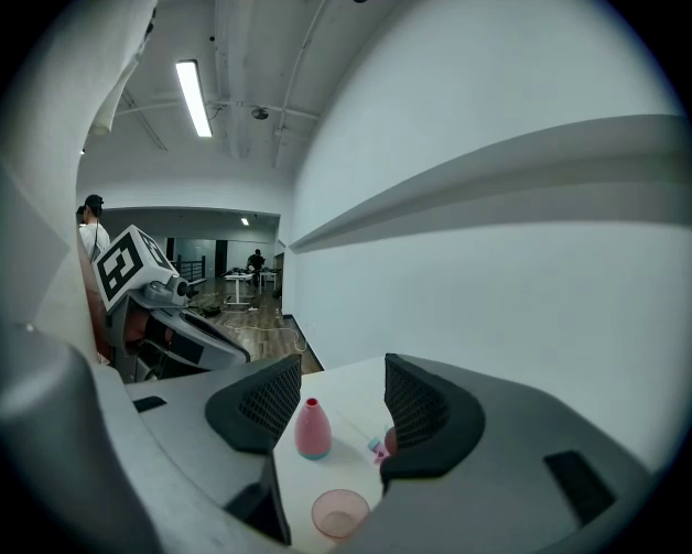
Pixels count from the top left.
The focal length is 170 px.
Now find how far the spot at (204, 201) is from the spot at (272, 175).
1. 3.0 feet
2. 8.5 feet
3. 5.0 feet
3. 5.0 feet
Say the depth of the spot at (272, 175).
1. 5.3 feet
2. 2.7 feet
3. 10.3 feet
3. 10.3 feet
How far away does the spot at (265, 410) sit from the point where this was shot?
0.2 feet
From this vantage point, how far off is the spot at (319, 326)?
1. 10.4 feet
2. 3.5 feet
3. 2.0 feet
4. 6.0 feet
4. 6.0 feet
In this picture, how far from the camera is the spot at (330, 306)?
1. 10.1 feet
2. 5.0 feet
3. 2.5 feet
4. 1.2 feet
2. 5.0 feet
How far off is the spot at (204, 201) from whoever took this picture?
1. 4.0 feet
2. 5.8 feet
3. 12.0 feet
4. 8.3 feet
4. 8.3 feet
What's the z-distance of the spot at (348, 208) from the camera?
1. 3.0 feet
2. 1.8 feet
1. 3.0 feet
